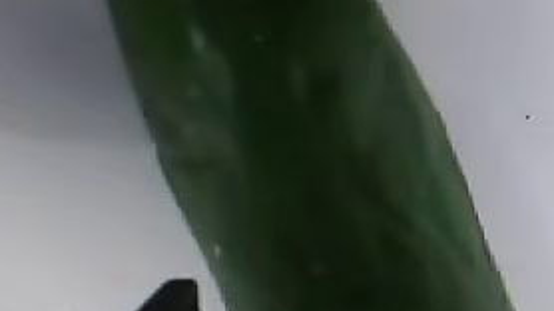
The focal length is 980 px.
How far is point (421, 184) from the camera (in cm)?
13.7
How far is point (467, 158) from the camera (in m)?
0.185
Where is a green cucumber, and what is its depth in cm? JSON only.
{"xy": [307, 160], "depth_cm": 13.0}
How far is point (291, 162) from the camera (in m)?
0.129
